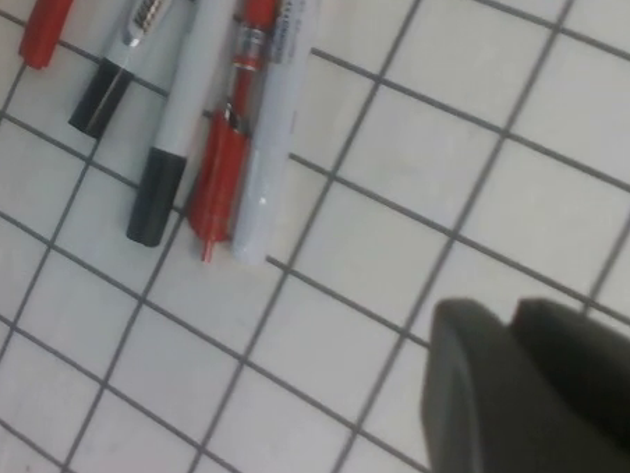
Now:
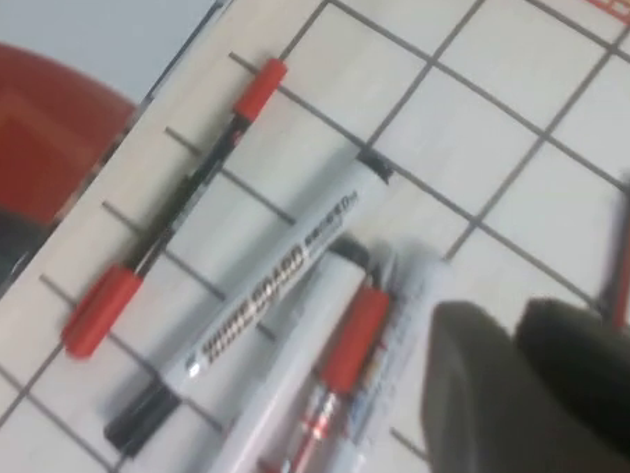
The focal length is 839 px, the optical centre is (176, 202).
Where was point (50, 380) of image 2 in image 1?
[21, 97]
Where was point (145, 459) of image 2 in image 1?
[111, 139]
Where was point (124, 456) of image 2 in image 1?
[95, 145]
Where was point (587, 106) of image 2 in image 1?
out of view
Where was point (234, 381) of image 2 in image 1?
[174, 50]
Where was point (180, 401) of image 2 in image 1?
[129, 79]
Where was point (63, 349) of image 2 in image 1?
[26, 68]
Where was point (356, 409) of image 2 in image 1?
[274, 34]
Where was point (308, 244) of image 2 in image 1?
out of view
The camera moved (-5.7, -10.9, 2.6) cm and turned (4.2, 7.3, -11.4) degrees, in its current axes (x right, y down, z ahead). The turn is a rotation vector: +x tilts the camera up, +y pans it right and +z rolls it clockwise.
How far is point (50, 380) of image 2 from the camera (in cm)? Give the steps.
In image 1: (21, 97)
Lens distortion: small
Without the rotation = (21, 97) rotated by (-4.2, -7.3, 11.4) degrees = (-72, 117)
Shift in y = 117 - 380 = -263 px
Pixels from centre = 117 - 202 = -85 px
Depth = (focal length * move down - pixels from centre * move ahead) / shift = (839 * (-10.9) - (-85) * 2.6) / (-263) = (-9145.1 - (-221)) / (-263) = -8924.1 / (-263) = 33.9 cm
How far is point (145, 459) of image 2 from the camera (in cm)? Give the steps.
In image 1: (111, 139)
Lens distortion: small
Without the rotation = (111, 139) rotated by (-4.2, -7.3, 11.4) degrees = (11, 177)
Shift in y = 177 - 459 = -282 px
Pixels from centre = 177 - 202 = -25 px
Depth = (focal length * move down - pixels from centre * move ahead) / shift = (839 * (-10.9) - (-25) * 2.6) / (-282) = (-9145.1 - (-65)) / (-282) = -9080.1 / (-282) = 32.2 cm
